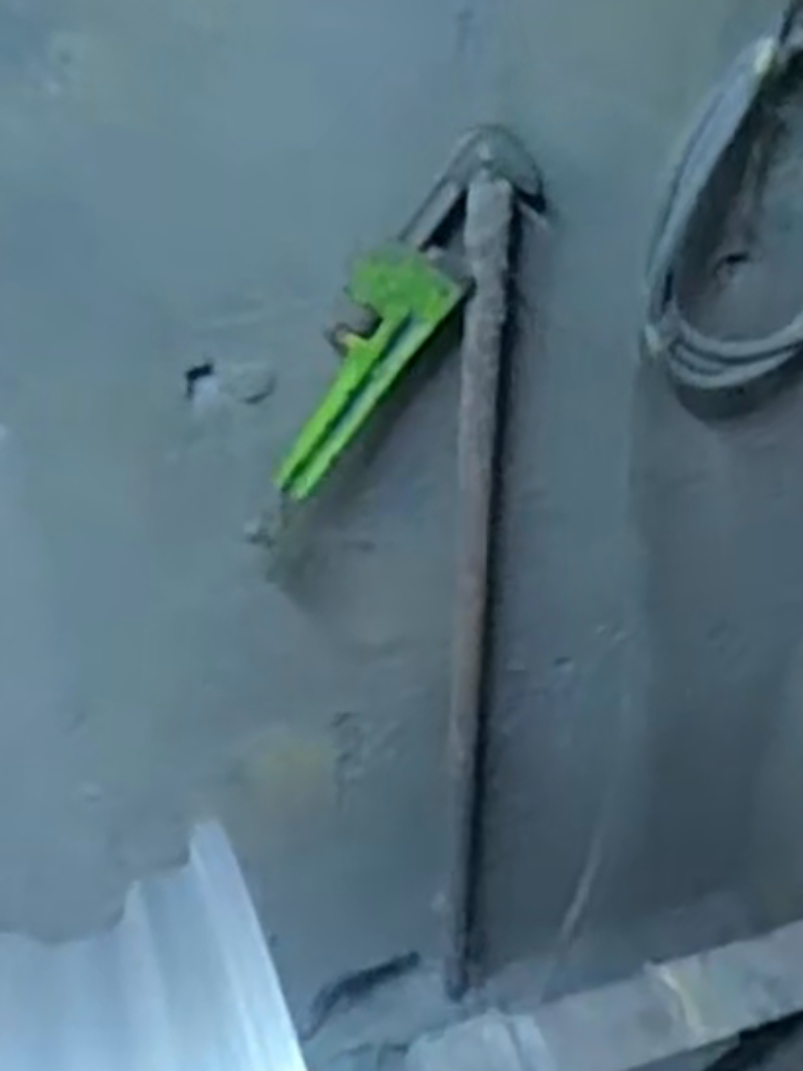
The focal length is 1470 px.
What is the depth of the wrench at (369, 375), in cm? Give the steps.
Edge pixels: (446, 270), (275, 485)
True span parallel to the image plane ≈ 15.2 cm
Span in pixels = √((446 - 275)² + (485 - 270)²) = 275 px
Depth = focal length × true span / span in pixels = 1470 × 15.2 / 275 = 81.3 cm
